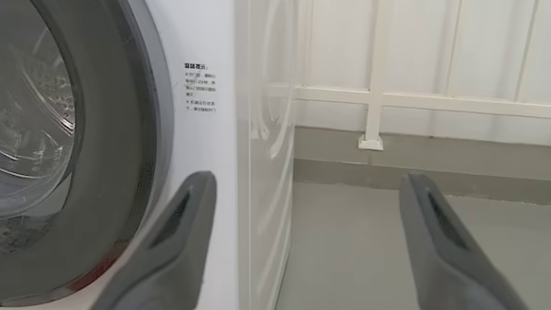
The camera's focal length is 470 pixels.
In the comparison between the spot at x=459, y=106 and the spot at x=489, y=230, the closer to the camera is the spot at x=489, y=230.
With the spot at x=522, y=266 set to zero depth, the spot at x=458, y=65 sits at forty-three centimetres.
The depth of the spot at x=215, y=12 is forty-two centimetres.
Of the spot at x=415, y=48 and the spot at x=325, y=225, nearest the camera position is the spot at x=325, y=225.
